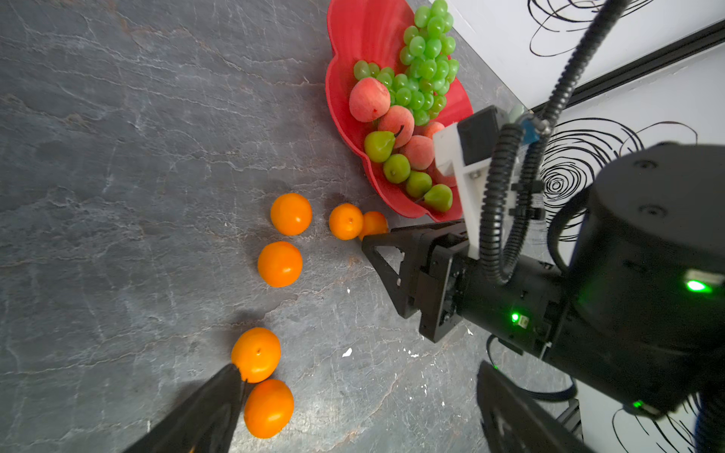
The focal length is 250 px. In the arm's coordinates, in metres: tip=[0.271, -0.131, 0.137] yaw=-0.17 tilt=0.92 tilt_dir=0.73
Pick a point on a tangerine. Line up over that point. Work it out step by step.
Tangerine: pixel (255, 355)
Where the gripper would land: (263, 332)
Offset right in the image: about -0.006 m
Offset up in the image: about -0.012 m
Image right, in the arm's axes = (cos(yaw), sin(yaw)) = (cos(-0.17), sin(-0.17)) = (0.986, -0.169)
Image up, in the arm's axes = (-sin(yaw), cos(yaw)) = (0.169, 0.986)
Move = offset right * image right + offset up * image up = -0.006 * (0.986, -0.169) + (-0.012) * (0.169, 0.986) = (-0.008, -0.011) m
Target = tip + move = (0.271, -0.131) + (-0.008, -0.011) = (0.263, -0.142) m
Distance to move = sqrt((-0.008)^2 + (-0.011)^2) = 0.014 m
Lined up before moving (within 0.02 m)? 0.014 < 0.02, so yes
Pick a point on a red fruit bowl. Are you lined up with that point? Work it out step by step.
Red fruit bowl: pixel (353, 32)
Where the gripper would land: (263, 332)
Offset right in the image: about 0.075 m
Offset up in the image: about 0.283 m
Image right, in the arm's axes = (cos(yaw), sin(yaw)) = (cos(-0.17), sin(-0.17)) = (0.986, -0.169)
Image up, in the arm's axes = (-sin(yaw), cos(yaw)) = (0.169, 0.986)
Move = offset right * image right + offset up * image up = 0.075 * (0.986, -0.169) + 0.283 * (0.169, 0.986) = (0.122, 0.266) m
Target = tip + move = (0.271, -0.131) + (0.122, 0.266) = (0.393, 0.135) m
Distance to move = sqrt(0.122^2 + 0.266^2) = 0.293 m
Lined up (within 0.02 m)? 0.293 >= 0.02, so no
